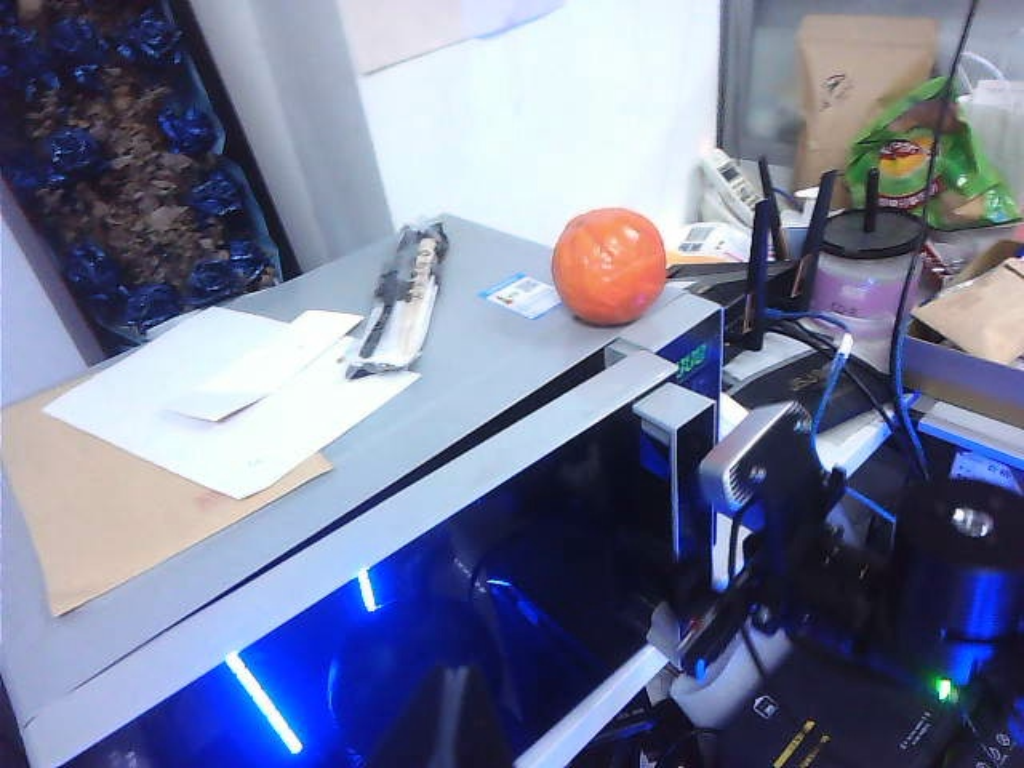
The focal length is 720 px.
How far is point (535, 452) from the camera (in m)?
0.40
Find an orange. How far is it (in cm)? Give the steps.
Position in the image: (608, 266)
Edges: (551, 266), (668, 266)
Size in the image = 668 - 551 = 117 px
True size ≈ 7.5 cm
Depth = focal length · true size / size in the image = 720 · 7.5 / 117 = 46.2 cm
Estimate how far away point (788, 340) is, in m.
0.85
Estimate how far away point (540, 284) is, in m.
0.56
